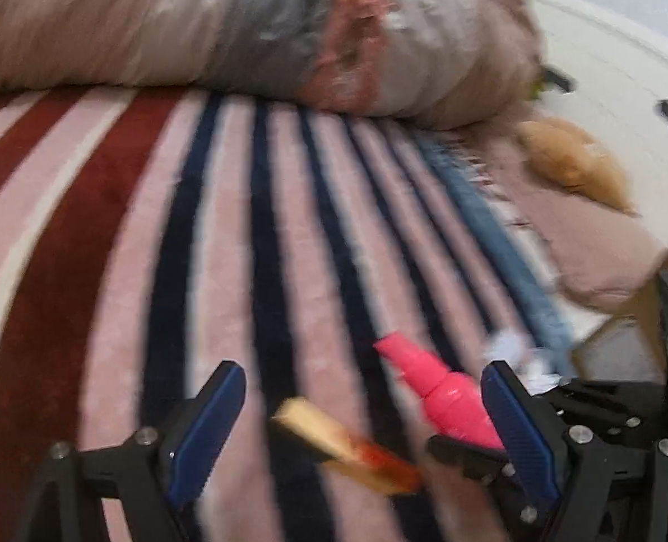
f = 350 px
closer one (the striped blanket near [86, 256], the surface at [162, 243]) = the striped blanket near [86, 256]
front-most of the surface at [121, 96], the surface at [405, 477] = the surface at [405, 477]
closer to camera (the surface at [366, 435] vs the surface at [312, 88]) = the surface at [366, 435]
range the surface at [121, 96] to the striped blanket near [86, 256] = 29.9cm
